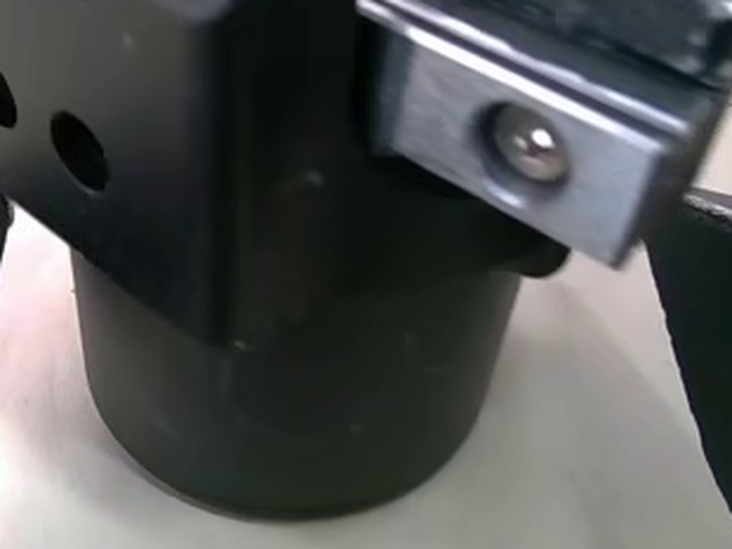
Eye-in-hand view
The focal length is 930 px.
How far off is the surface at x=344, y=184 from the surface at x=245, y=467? 38 mm
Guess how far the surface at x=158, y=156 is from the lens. 59 mm
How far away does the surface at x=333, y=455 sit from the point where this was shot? 91 mm
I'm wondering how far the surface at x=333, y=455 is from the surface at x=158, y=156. 42 mm
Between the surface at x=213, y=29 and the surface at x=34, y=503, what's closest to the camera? The surface at x=213, y=29
